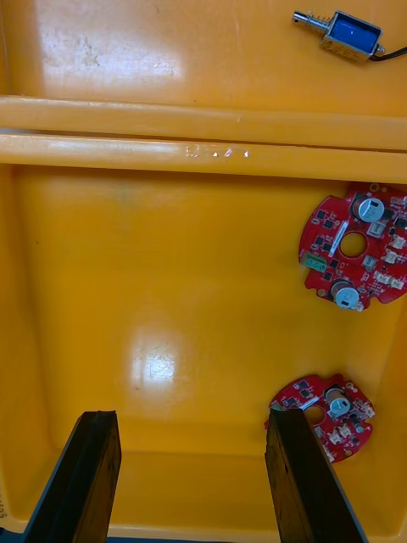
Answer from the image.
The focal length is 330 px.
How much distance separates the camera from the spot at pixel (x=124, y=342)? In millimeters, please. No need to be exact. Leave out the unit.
280

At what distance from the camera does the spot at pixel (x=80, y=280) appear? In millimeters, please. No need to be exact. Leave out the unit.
262

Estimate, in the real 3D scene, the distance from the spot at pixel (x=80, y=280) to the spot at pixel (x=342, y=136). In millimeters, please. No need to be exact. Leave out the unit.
205

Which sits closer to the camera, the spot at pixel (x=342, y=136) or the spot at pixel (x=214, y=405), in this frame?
spot at pixel (x=342, y=136)

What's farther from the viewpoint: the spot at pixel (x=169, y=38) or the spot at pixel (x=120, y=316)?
spot at pixel (x=120, y=316)

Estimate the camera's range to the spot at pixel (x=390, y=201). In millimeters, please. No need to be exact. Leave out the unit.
229

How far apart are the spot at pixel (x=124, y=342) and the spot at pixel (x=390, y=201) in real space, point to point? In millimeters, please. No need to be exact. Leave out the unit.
229

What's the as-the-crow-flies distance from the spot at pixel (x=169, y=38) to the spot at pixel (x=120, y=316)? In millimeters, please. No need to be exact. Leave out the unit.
200

